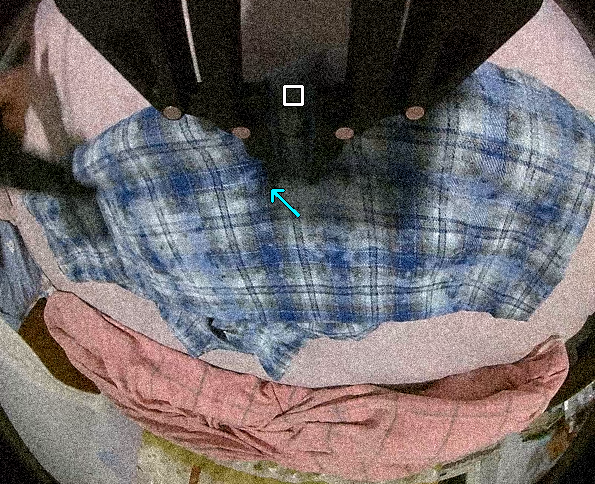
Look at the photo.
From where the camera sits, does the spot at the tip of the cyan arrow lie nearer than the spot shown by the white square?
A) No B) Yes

A

